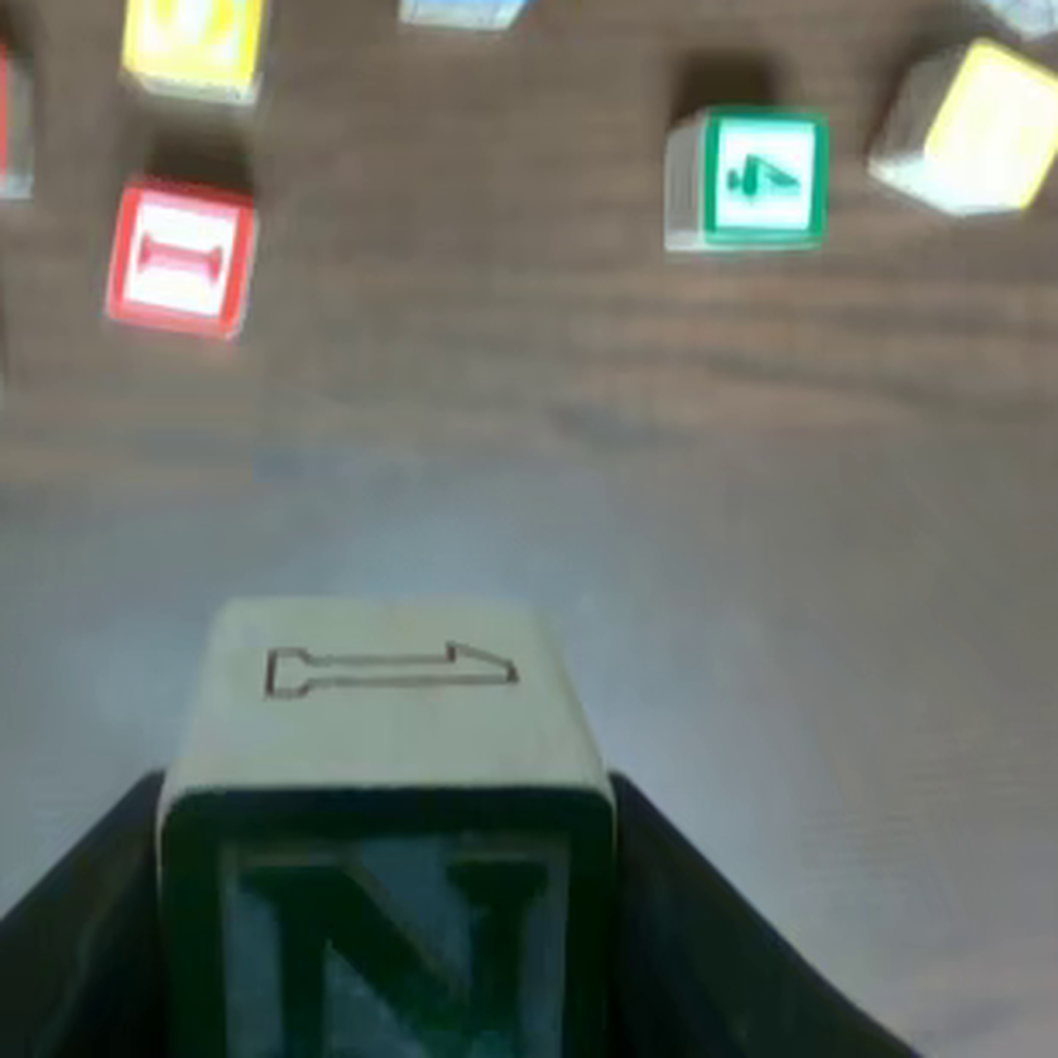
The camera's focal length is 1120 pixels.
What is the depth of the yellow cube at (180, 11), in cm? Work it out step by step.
True size: about 3.1 cm
Opposite edges: (126, 4), (262, 22)
Size in the image = sqrt((262 - 126)^2 + (22 - 4)^2) = 137 px
Depth = focal length * true size / size in the image = 1120 * 3.1 / 137 = 25.3 cm
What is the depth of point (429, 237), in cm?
28.8
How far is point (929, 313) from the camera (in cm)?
29.7
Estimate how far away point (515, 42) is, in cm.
28.2
